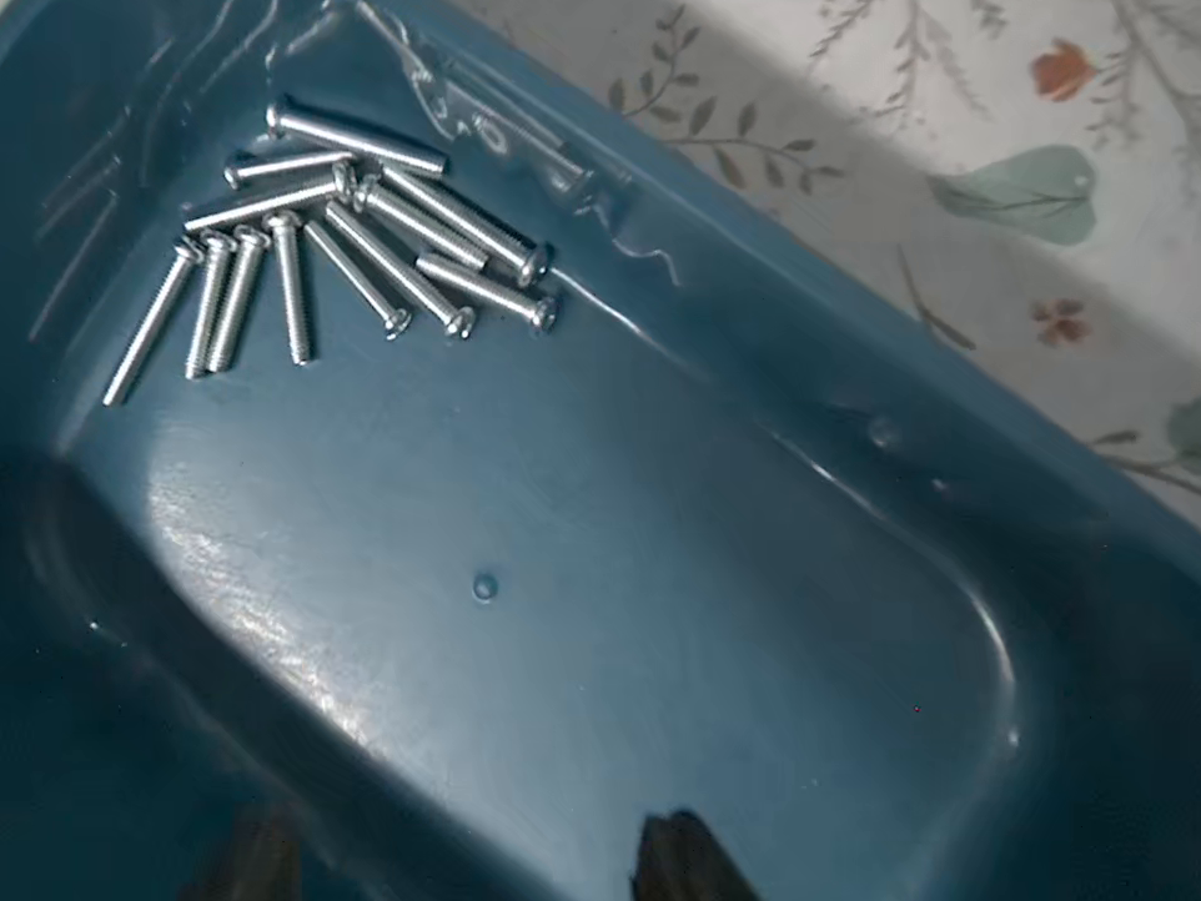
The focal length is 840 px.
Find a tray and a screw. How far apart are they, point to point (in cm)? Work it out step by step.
Tray: pixel (500, 592), depth ≈ 19.4 cm
Screw: pixel (441, 270), depth ≈ 19.5 cm
Gap in the image plane ≈ 7.1 cm
Depth gap = 19.5 - 19.4 = 0.1 cm
Total distance = √(gap in the image plane² + depth gap²) = √(7.1² + 0.1²) = 7.1 cm
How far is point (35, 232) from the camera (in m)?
0.178
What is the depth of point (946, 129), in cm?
18.2
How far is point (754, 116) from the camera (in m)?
0.188
